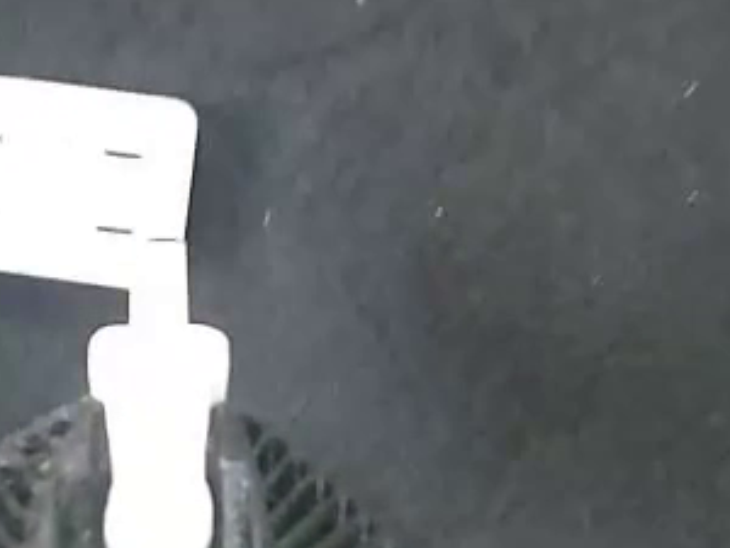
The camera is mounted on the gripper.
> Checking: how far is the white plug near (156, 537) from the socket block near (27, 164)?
Between the white plug near (156, 537) and the socket block near (27, 164), the distance is 7.2 cm.
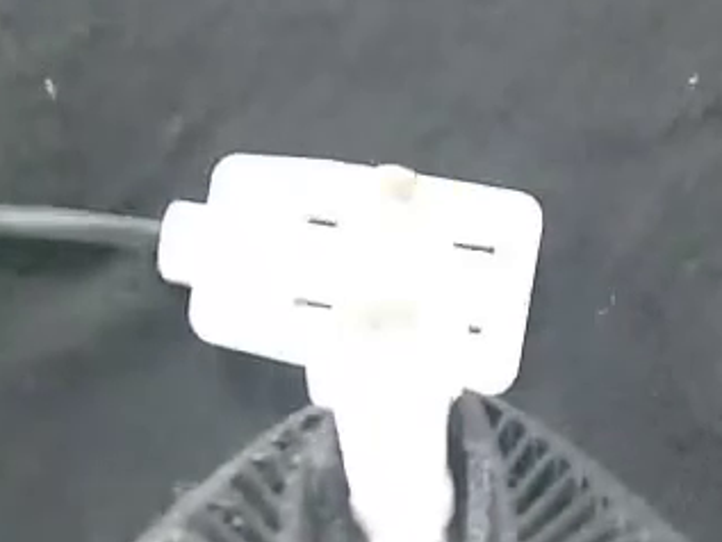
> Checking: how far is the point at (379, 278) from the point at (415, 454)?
Between the point at (379, 278) and the point at (415, 454), the distance is 3.3 cm.
